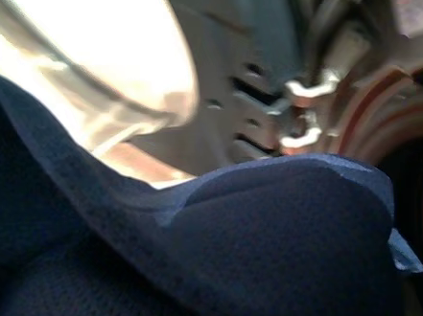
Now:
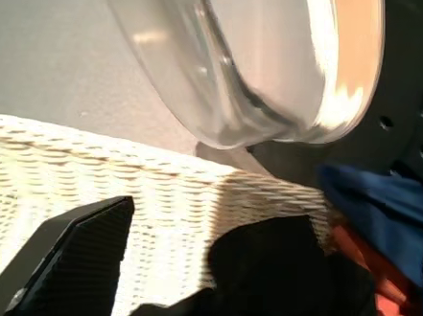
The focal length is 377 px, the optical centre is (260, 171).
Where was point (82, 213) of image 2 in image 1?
on the gripper
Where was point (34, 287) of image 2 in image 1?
on the gripper
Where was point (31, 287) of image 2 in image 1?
on the gripper
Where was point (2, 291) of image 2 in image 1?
on the gripper
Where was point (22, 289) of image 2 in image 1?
on the gripper
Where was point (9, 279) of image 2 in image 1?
on the gripper
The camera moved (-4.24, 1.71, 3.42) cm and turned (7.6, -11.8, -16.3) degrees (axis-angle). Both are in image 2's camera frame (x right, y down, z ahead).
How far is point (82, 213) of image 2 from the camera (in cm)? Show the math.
In image 1: it moves with the camera, so can't triangulate
Depth by eye ~ 8.4 cm
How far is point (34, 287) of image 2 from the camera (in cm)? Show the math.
In image 1: it moves with the camera, so can't triangulate
Depth by eye ~ 6.5 cm
